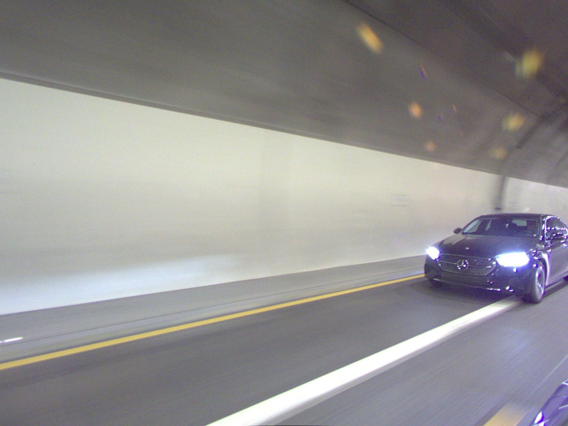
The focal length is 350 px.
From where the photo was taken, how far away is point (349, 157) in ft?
29.8

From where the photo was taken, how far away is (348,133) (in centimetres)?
879

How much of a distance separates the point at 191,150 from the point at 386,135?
5652 mm

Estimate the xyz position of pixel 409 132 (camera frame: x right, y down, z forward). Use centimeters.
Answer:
(373, -228, 1035)

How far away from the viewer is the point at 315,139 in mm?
8222

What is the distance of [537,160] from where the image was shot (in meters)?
17.5

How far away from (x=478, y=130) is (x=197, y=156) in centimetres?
1059

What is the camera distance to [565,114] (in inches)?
605

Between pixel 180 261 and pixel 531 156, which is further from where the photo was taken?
pixel 531 156

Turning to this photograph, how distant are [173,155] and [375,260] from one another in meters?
5.91

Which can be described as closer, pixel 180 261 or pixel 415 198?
pixel 180 261

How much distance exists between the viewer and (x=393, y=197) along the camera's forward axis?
10.6 m

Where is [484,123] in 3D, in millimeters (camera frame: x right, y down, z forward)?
(7110, -3052, 12329)

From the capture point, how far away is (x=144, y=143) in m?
5.92

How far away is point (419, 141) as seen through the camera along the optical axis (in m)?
10.8

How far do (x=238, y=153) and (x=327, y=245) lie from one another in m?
3.08

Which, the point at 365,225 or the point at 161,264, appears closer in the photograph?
the point at 161,264

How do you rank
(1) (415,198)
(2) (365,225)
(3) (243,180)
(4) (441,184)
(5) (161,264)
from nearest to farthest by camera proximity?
(5) (161,264) < (3) (243,180) < (2) (365,225) < (1) (415,198) < (4) (441,184)

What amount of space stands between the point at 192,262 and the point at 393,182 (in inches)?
264

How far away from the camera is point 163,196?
618 centimetres

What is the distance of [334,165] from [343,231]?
5.35 feet

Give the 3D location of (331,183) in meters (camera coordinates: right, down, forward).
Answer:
(1.21, -0.72, 8.87)

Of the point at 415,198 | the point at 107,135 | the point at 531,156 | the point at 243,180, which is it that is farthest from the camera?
the point at 531,156
